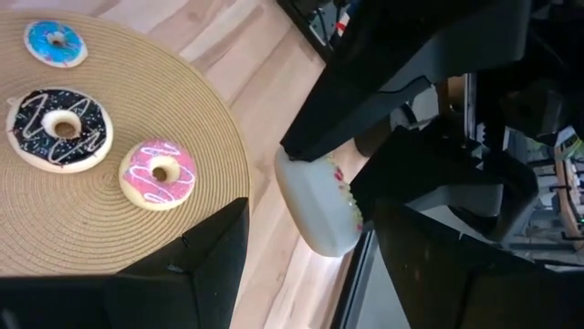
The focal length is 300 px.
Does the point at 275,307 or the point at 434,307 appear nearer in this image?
the point at 434,307

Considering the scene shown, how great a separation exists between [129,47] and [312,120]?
13.97 inches

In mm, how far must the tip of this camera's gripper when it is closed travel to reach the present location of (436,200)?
61

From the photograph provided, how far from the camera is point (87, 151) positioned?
0.28 metres

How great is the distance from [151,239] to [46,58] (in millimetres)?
214

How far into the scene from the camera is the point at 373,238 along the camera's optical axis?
1.917 ft

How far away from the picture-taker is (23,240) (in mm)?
264

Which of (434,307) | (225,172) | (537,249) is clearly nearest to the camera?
(434,307)

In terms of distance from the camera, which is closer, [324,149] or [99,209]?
[324,149]

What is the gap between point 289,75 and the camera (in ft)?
1.78

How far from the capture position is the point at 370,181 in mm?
141

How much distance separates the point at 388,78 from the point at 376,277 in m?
0.57

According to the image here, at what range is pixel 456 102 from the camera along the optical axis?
130 mm

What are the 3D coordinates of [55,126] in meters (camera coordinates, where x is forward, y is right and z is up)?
(0.281, -0.226, 0.034)

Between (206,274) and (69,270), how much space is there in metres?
0.30

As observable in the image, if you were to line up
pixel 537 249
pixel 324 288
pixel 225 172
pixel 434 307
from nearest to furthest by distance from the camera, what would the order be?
1. pixel 434 307
2. pixel 225 172
3. pixel 324 288
4. pixel 537 249

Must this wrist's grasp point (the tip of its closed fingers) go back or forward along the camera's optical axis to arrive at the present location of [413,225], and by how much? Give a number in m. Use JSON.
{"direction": "back", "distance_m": 0.026}

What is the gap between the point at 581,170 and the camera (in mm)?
3243

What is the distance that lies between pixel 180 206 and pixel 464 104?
0.33 metres

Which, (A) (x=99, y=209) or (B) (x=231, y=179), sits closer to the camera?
(A) (x=99, y=209)

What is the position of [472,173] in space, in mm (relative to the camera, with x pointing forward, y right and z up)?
(129, 80, -5)

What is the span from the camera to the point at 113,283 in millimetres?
35

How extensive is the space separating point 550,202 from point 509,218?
3.77 meters

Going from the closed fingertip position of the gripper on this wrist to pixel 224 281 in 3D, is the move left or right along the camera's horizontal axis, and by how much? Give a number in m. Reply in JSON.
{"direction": "left", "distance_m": 0.027}

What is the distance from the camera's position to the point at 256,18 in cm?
51.5

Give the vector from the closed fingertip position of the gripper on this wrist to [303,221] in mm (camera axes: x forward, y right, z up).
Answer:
(-8, -6, -2)

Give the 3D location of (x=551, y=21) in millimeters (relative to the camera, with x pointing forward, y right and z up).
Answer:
(95, 84, 45)
